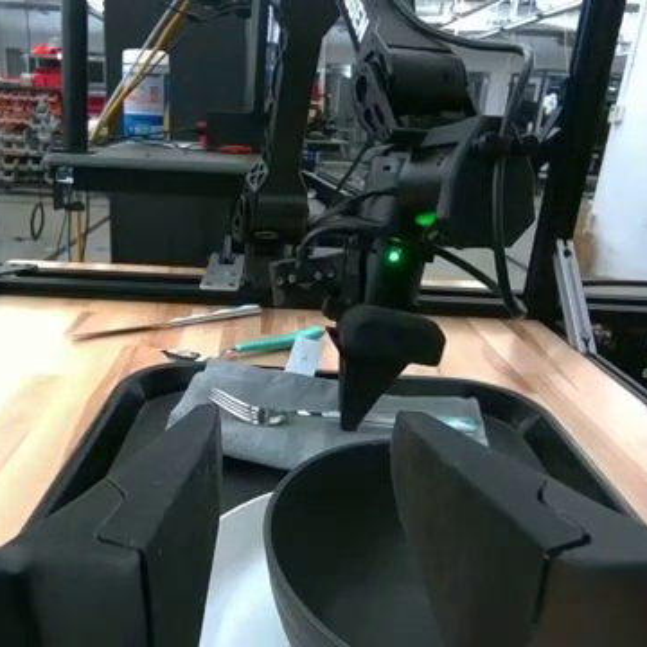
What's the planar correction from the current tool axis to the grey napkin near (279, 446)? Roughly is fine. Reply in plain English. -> Aligning the claw with the grey napkin near (279, 446) in the gripper's frame takes 1 centimeter right and 17 centimeters down.
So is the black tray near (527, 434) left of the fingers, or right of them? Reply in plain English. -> To center on the black tray near (527, 434), the arm must translate right.
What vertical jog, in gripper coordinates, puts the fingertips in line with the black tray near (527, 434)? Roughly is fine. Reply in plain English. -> The gripper's vertical error to the black tray near (527, 434), expressed in its own frame, is 19 centimeters down.
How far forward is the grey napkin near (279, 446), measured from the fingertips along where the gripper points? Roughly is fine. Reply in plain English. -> The remaining forward travel before the fingers are even with the grey napkin near (279, 446) is 27 centimeters.
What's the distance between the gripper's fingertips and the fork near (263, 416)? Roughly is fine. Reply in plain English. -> Straight-line range from the fingertips to the fork near (263, 416): 34 centimeters.
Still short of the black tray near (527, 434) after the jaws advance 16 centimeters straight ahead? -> yes
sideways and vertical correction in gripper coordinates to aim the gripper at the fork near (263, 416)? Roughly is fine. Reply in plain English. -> Aligning the claw with the fork near (263, 416) in gripper coordinates takes 1 centimeter left and 16 centimeters down.
